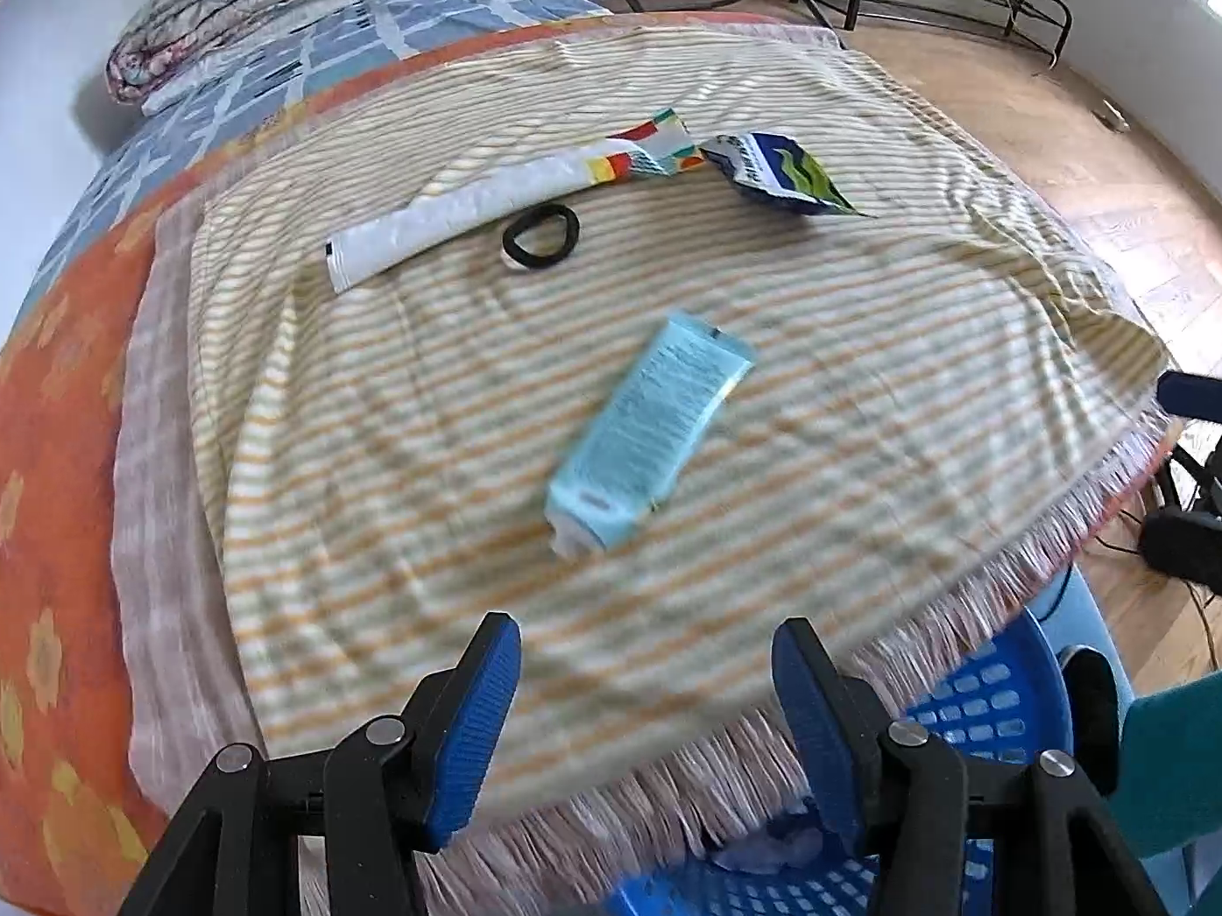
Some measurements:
- grip width for the light-blue tube at [650, 437]: 3.6 cm
- nearer to lens (the light-blue tube at [650, 437] / the blue-green snack wrapper at [781, 174]): the light-blue tube
- estimated depth of the striped blanket at [816, 358]: 21.1 cm
